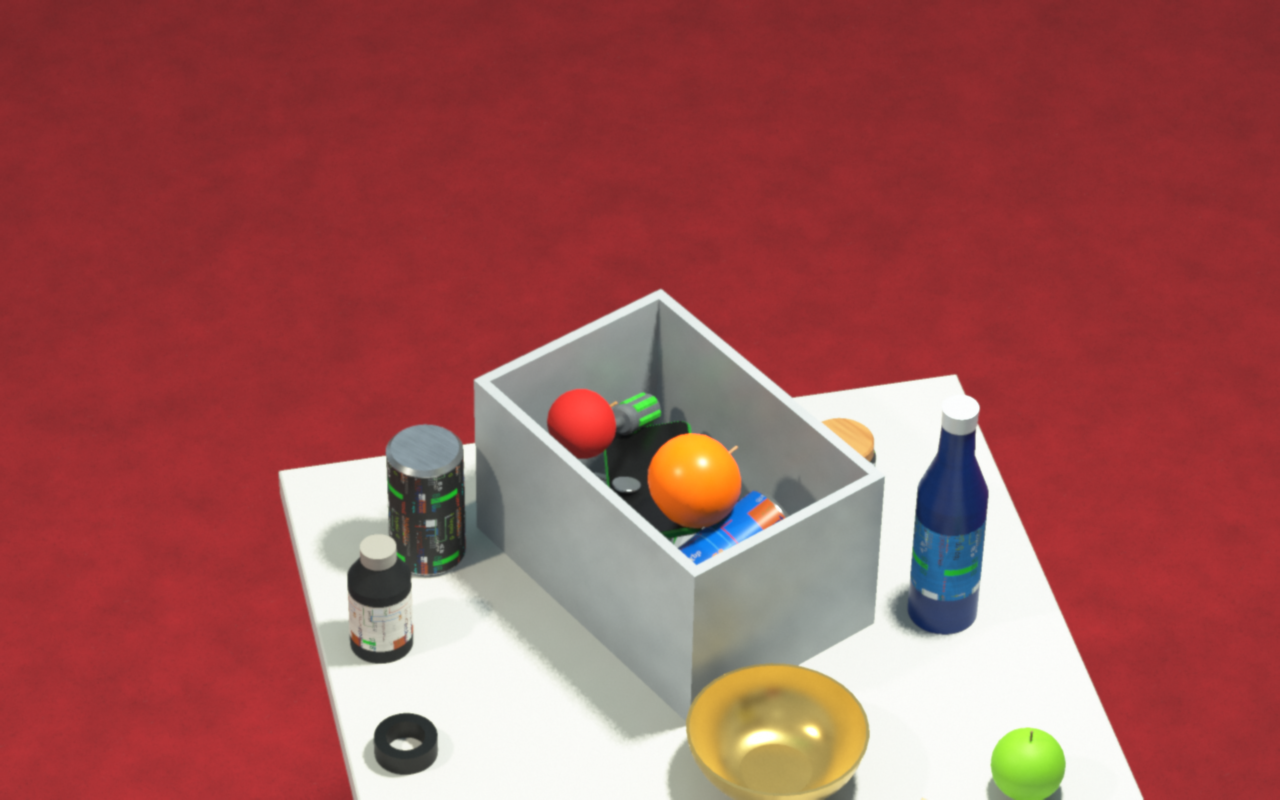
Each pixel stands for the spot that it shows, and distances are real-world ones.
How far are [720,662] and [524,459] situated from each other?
243 mm

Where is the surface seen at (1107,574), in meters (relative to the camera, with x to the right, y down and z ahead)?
(0.507, 0.189, 4.347)

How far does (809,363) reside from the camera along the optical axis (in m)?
4.604

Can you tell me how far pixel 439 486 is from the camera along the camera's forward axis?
3373 mm

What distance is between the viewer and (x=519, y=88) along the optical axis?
499.1cm

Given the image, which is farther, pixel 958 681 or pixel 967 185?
pixel 967 185

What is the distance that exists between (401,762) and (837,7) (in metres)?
2.085

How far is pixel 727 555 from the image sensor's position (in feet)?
10.566

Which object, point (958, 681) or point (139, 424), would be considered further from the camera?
point (139, 424)

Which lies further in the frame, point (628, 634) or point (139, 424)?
point (139, 424)

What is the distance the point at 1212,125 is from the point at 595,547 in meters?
1.853

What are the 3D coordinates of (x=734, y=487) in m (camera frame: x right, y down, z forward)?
(0.078, 0.072, 3.305)

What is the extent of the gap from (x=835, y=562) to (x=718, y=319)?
136.4 cm

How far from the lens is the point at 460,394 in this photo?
455.5 centimetres

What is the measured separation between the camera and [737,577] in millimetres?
3240

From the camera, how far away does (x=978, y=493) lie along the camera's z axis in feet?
10.854

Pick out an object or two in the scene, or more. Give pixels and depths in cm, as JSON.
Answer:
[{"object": "coin", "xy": [626, 484], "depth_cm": 339.6}, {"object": "can", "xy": [426, 498], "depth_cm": 337.9}]

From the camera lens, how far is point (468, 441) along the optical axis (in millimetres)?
4495
